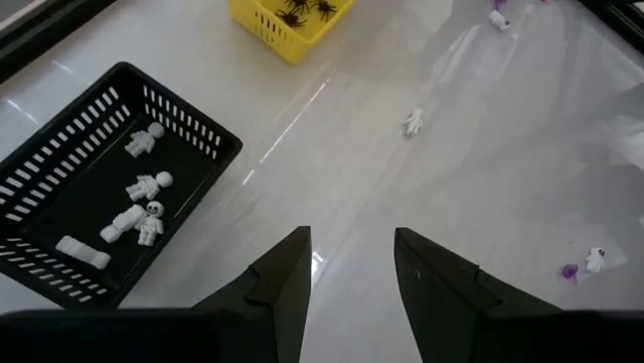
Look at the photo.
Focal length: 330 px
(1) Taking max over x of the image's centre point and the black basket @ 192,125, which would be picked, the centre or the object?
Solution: The centre
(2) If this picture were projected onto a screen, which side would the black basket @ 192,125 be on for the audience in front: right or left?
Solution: Left
